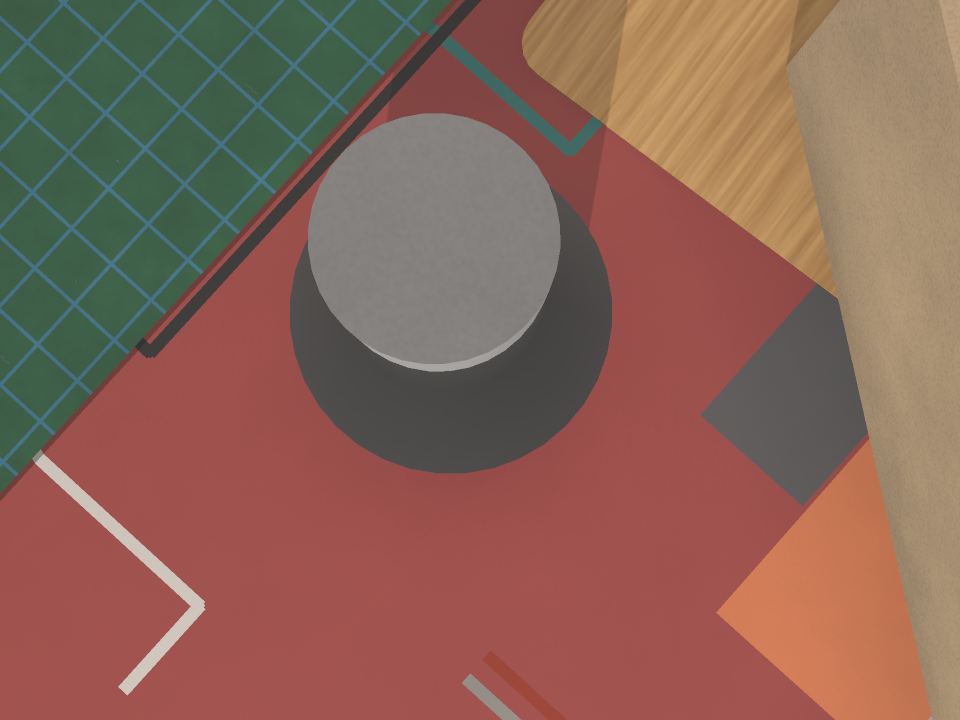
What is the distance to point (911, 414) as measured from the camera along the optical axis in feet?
1.149

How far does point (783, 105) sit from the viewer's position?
0.398 metres

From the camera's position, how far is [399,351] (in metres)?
0.163

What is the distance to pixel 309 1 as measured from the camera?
1281mm

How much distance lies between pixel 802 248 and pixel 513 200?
24.8cm

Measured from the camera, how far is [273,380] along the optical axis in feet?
1.293

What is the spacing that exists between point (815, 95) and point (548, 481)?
12.9cm

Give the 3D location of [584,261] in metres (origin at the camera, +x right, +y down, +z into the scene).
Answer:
(0.018, -0.017, 0.243)

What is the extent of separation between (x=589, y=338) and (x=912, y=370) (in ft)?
0.433

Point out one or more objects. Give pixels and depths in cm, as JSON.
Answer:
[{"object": "bottle", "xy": [447, 294], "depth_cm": 16.4}]

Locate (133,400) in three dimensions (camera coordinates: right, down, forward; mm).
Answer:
(-99, 12, 394)

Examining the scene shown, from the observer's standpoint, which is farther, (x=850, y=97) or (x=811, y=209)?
(x=811, y=209)

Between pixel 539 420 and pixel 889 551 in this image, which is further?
pixel 889 551

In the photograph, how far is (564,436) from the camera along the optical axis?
1.290 feet

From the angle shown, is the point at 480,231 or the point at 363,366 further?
the point at 363,366

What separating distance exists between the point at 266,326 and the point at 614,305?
10.0 centimetres

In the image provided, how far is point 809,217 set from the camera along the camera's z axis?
396 millimetres

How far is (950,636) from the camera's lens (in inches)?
14.01
